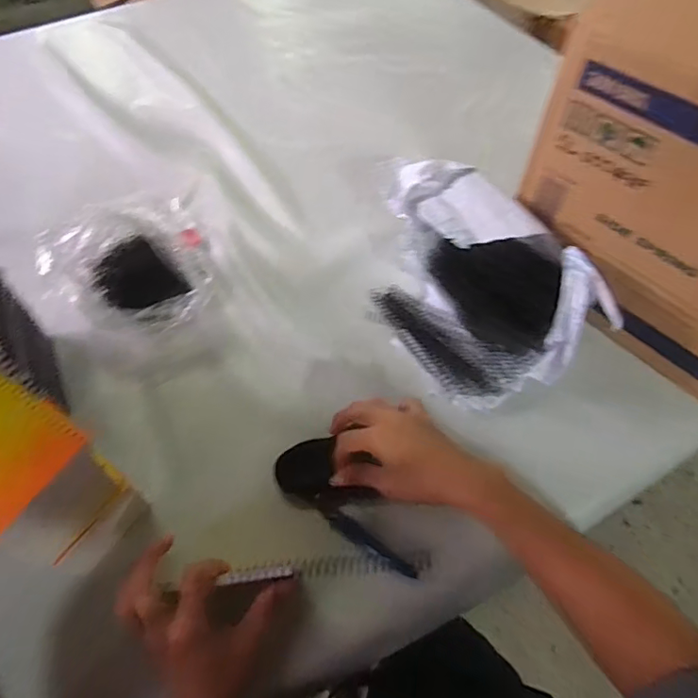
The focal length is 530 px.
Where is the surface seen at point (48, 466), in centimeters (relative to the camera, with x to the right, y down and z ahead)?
(-20.3, 7.9, 35.3)

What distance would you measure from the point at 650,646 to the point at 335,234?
1.655ft

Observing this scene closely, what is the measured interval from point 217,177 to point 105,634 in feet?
1.818

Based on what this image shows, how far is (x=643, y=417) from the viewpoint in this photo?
0.557 m

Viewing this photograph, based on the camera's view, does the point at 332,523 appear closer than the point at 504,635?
Yes

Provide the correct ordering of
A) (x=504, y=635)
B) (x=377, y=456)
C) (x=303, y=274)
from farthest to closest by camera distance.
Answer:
1. (x=504, y=635)
2. (x=303, y=274)
3. (x=377, y=456)

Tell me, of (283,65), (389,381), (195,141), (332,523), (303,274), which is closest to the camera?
(332,523)

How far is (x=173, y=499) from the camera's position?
496 millimetres

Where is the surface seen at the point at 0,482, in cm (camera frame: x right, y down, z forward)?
(-23.2, 8.8, 34.6)

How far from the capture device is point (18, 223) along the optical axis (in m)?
0.685

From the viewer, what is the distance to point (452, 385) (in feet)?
1.843

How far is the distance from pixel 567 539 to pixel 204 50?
101.5 centimetres

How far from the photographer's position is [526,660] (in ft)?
3.714

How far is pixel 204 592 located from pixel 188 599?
1.2 centimetres

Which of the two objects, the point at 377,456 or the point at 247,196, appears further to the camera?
the point at 247,196

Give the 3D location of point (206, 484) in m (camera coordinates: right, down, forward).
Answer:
(-0.136, 0.127, 0.506)

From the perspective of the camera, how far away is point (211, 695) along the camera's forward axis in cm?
39.2

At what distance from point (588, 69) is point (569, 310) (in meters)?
0.208

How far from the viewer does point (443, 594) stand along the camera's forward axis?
0.489m

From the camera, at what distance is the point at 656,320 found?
537 mm

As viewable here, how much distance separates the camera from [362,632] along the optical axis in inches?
18.67

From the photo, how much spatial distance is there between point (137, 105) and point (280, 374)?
55.8cm
